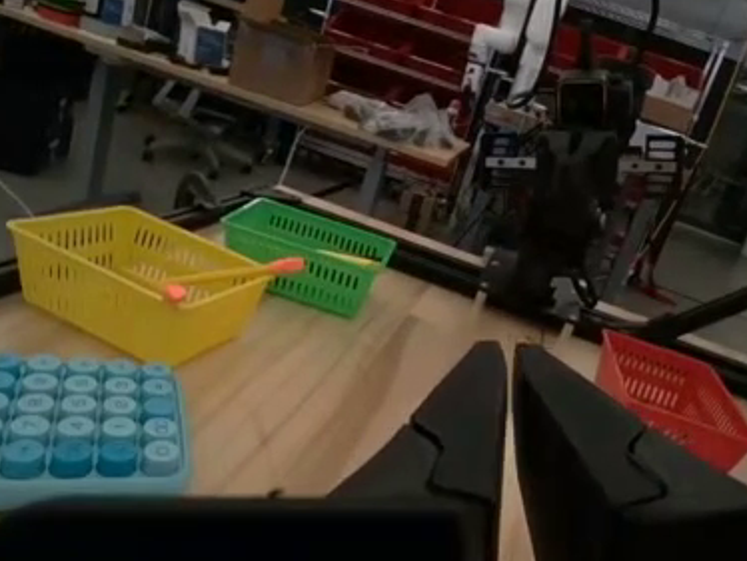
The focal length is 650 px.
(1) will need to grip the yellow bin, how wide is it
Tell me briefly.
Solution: 16.5 cm or so.
